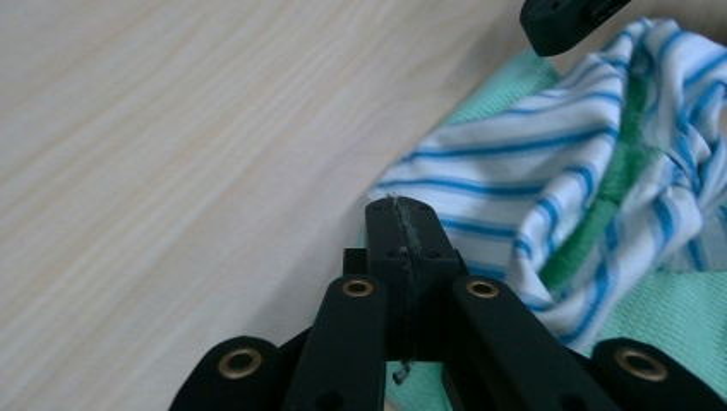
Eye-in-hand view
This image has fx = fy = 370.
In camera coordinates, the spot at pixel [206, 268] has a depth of 14.3 centimeters.
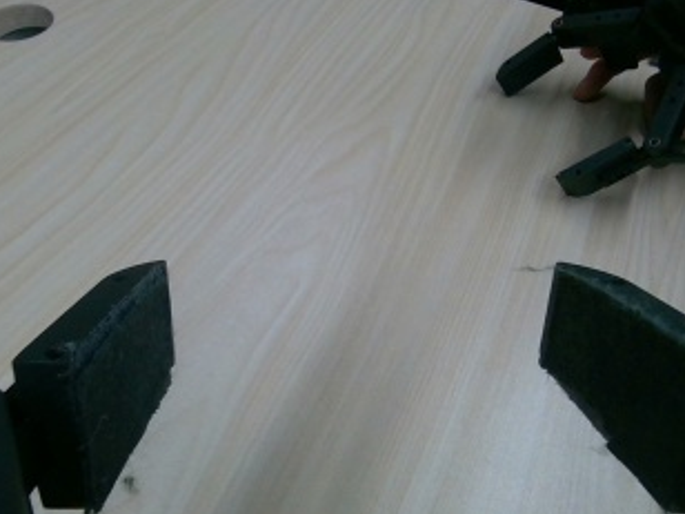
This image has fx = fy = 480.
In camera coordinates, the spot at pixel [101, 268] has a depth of 23.0 centimeters.
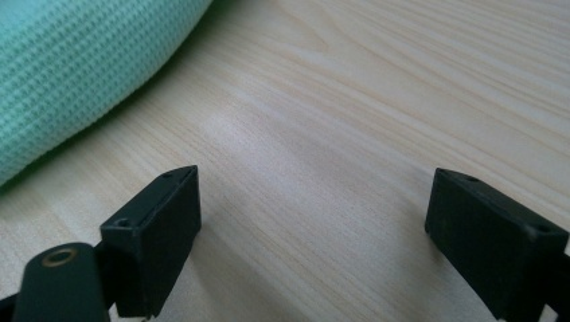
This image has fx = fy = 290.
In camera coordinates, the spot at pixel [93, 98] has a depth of 11.4 centimeters.
